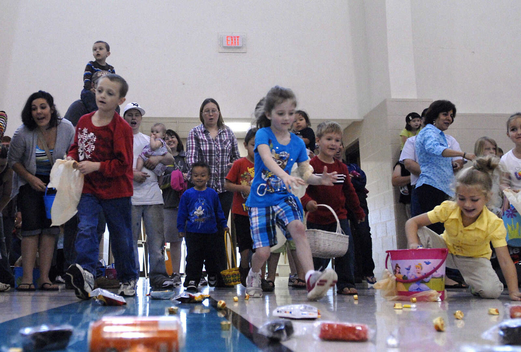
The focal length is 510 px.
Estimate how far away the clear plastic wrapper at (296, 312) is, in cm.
199.9
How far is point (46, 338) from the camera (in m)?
1.336
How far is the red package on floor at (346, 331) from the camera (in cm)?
146.7
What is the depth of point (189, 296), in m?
2.736
